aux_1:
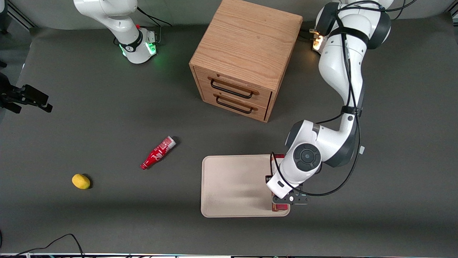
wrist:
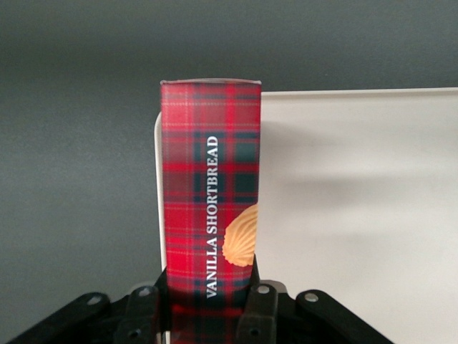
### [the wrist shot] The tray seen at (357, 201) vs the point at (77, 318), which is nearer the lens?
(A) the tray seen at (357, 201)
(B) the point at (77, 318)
B

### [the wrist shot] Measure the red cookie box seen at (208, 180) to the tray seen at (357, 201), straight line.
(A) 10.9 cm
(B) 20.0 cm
B

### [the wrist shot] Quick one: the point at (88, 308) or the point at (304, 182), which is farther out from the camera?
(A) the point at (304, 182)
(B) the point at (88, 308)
A

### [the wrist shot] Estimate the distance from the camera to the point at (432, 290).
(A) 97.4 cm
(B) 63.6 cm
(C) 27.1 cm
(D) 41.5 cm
C

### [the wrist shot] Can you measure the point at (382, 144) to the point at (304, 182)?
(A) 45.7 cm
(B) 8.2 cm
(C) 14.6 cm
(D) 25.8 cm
B

